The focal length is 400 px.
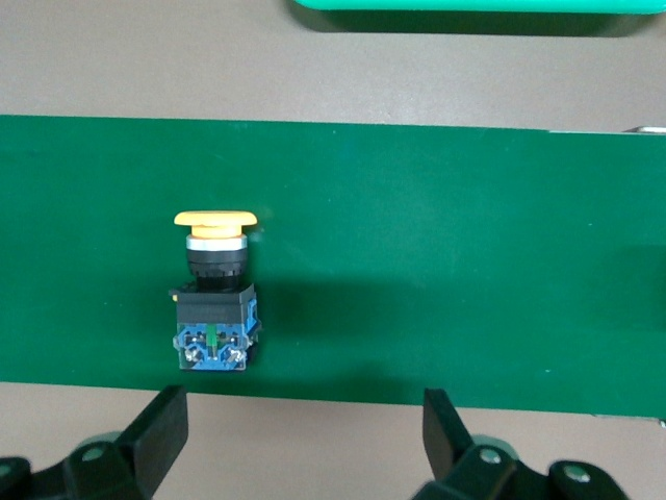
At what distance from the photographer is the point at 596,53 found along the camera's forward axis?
26.1 cm

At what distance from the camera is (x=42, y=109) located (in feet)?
0.93

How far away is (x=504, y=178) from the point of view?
0.673 ft

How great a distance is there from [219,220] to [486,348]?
153mm

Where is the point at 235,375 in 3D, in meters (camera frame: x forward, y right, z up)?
(0.221, -0.055, -0.068)

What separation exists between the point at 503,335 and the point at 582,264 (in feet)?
0.18

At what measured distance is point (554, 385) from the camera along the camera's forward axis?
0.21m

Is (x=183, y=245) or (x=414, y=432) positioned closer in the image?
(x=183, y=245)

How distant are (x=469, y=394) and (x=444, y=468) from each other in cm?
10.6

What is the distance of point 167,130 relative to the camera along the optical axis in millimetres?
210

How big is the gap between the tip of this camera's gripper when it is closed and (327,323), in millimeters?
57

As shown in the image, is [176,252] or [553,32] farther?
[553,32]

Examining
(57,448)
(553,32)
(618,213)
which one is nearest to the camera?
(618,213)

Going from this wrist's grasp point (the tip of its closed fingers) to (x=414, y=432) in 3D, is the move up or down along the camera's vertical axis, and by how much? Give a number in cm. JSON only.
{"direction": "down", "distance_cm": 7.4}

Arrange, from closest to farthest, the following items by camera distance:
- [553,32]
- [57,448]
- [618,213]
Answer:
1. [618,213]
2. [553,32]
3. [57,448]

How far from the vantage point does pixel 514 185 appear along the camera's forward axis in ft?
0.67

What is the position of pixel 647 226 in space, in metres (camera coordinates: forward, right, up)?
(0.205, 0.160, 0.013)

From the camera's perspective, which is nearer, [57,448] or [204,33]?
[204,33]

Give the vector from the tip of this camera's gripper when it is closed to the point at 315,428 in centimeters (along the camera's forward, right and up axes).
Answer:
(13.5, -0.4, -7.2)

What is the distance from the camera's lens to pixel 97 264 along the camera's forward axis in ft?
0.72

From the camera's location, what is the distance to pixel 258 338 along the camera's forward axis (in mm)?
219

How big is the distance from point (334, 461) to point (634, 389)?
20.1 cm

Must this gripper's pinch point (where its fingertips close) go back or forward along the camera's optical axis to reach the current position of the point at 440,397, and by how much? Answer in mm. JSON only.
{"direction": "back", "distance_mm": 26}

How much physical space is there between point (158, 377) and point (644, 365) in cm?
26.3

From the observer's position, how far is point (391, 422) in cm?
29.5

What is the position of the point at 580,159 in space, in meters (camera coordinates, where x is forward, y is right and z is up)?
(0.203, 0.124, 0.047)

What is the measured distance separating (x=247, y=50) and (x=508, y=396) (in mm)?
270
